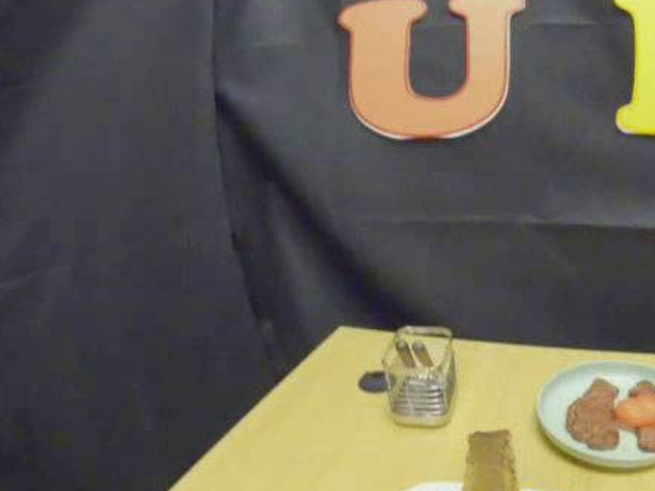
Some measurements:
> Tell me how far it is between point x=543, y=413 and the pale green plate near x=571, y=440. A rough figure will do.
about 54 millimetres
> Tell me how far it is between the light wooden table near x=321, y=454 and point x=638, y=65. A rough figure will do.
about 783 millimetres
> Tell me how far it is between point x=161, y=287 and point x=452, y=194. A rough figure will do.
about 526 millimetres
